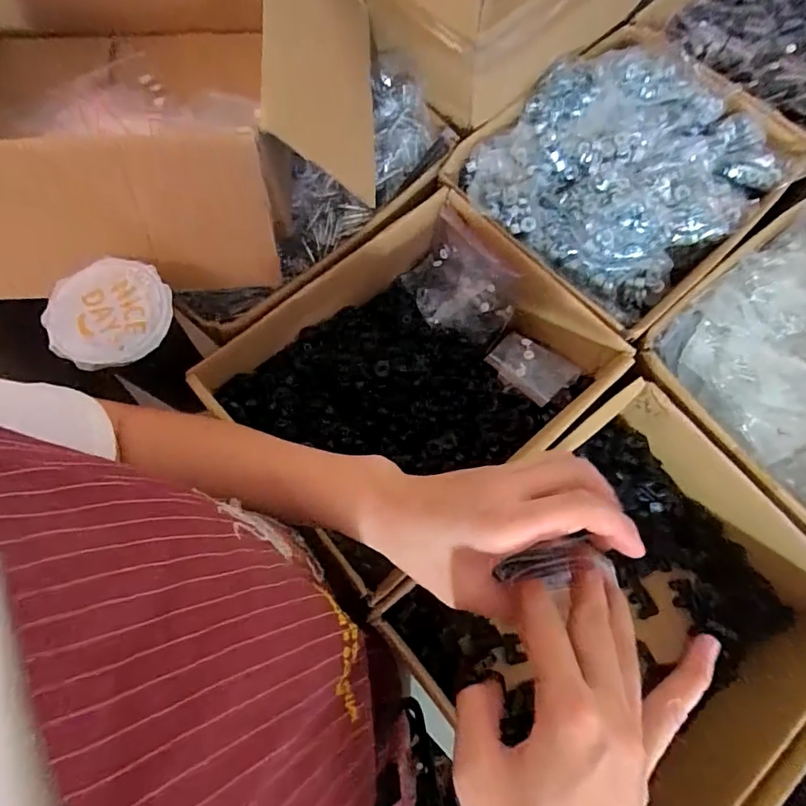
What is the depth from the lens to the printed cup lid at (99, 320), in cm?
38.5
